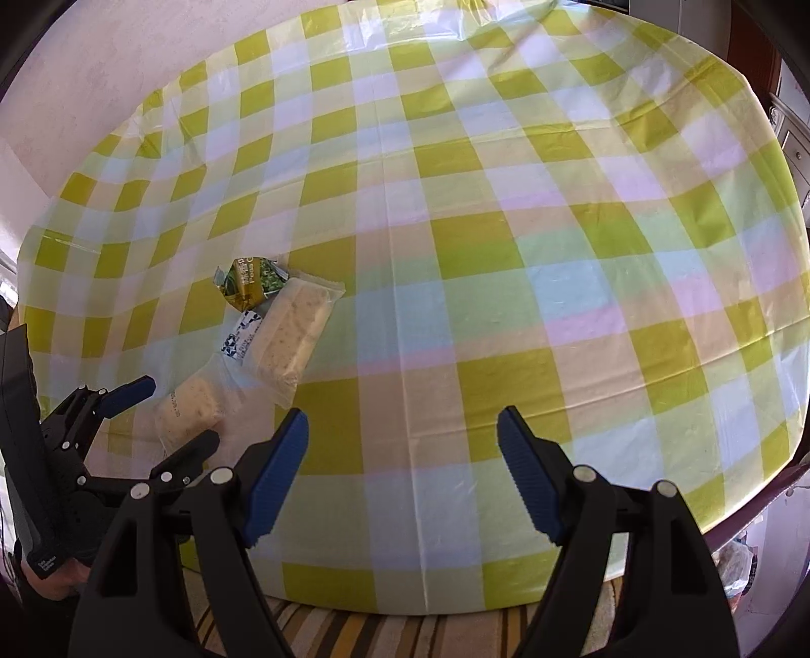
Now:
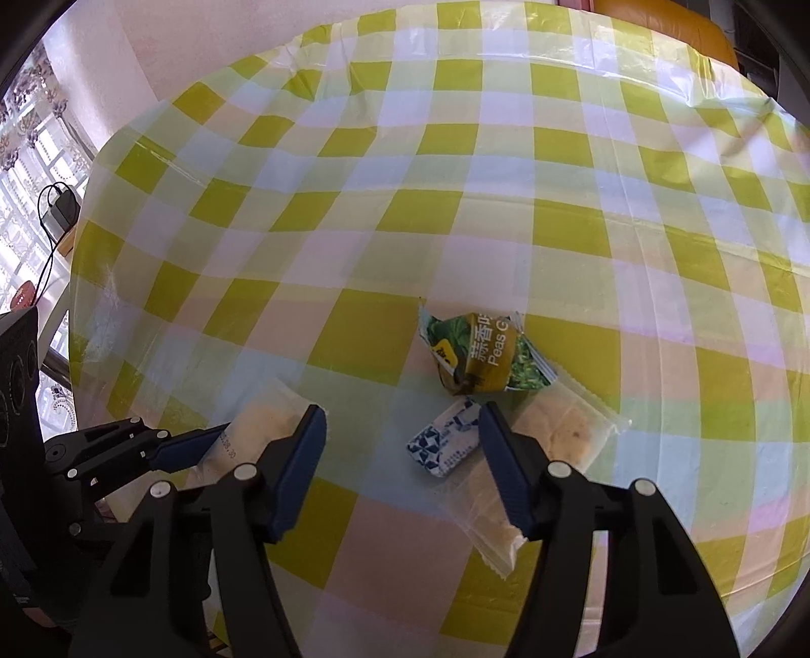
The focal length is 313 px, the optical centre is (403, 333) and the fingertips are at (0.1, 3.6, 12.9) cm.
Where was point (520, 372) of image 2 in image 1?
[266, 280]
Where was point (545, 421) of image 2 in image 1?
[287, 302]
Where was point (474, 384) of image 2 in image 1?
[248, 300]
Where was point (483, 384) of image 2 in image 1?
[252, 297]
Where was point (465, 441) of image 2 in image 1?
[247, 333]
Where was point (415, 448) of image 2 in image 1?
[224, 348]
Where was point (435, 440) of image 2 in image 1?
[232, 339]
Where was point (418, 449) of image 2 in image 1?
[225, 348]
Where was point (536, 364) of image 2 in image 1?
[276, 272]
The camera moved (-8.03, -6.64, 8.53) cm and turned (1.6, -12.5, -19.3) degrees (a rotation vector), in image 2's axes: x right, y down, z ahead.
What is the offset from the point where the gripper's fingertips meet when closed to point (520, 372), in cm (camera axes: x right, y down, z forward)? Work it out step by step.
In image 1: (266, 280)
Lens distortion: too large to triangulate
Estimated depth ≈ 12.0 cm
Right of the camera ≈ 4.7 cm
Down from the camera ≈ 1.6 cm
Offset = (right, down, depth) - fingertips = (4.7, 1.6, 12.0) - (0.1, 3.6, 12.9) = (4.6, -2.0, -0.9) cm
Would closing now pinch that exact spot? no
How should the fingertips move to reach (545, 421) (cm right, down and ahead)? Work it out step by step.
In image 1: (287, 302)
Lens distortion: too large to triangulate
Estimated depth ≈ 11.3 cm
Right of the camera ≈ 5.7 cm
Down from the camera ≈ 3.5 cm
Offset = (right, down, depth) - fingertips = (5.7, 3.5, 11.3) - (0.1, 3.6, 12.9) = (5.6, -0.1, -1.6) cm
Would closing now pinch that exact spot? no
